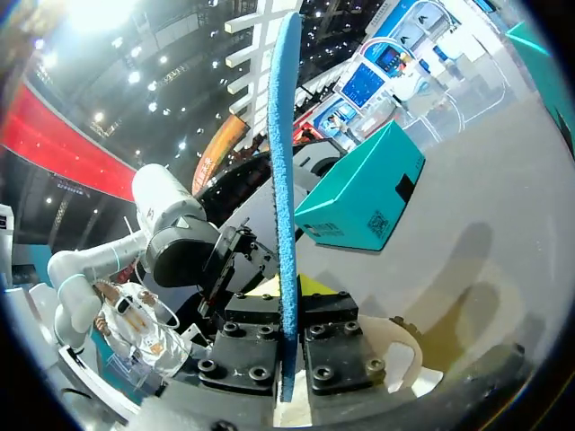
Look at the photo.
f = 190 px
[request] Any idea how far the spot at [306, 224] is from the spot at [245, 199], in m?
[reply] 2.32
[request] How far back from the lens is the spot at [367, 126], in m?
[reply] 5.80
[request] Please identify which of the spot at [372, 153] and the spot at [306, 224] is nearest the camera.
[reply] spot at [372, 153]
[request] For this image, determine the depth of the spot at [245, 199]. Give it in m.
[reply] 2.77
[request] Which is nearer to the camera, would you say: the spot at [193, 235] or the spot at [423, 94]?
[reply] spot at [193, 235]
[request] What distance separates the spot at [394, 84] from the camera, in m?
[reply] 4.39
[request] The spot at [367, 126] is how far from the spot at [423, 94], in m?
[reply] 2.37
